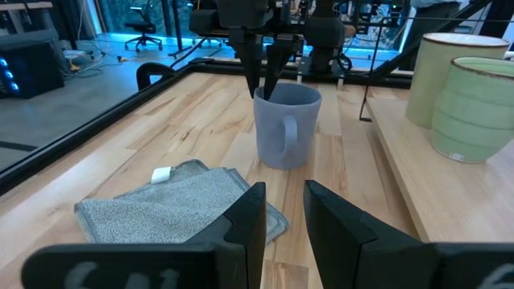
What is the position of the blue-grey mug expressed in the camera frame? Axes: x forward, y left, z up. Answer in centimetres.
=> (30.2, -3.1, 3.9)
